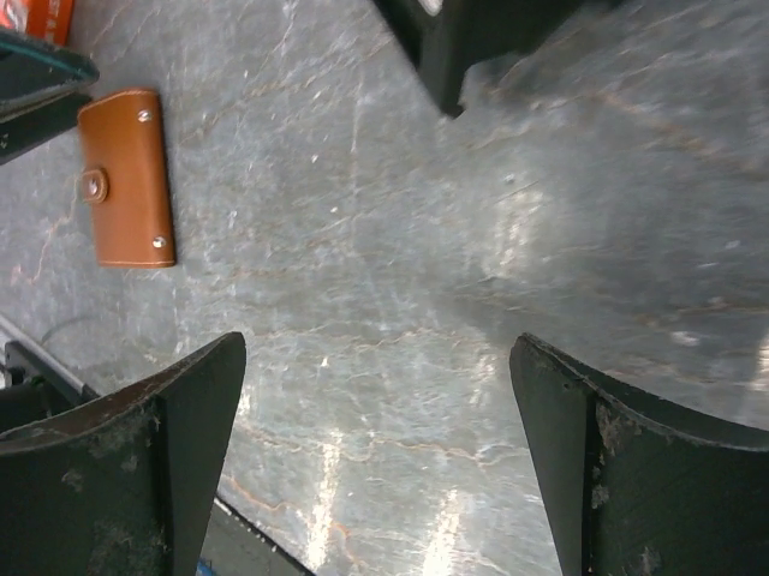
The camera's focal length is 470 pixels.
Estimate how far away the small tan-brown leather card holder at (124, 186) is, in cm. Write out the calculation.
Real size ≈ 10.3 cm
Edges: (115, 94), (133, 266)
Size in the image = √((133 - 115)² + (266 - 94)²) = 173 px
Distance from the camera = focal length · real size / size in the image = 470 · 10.3 / 173 = 28.0 cm
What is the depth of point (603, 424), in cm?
8.9
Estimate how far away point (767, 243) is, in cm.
12.7
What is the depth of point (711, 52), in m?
0.128
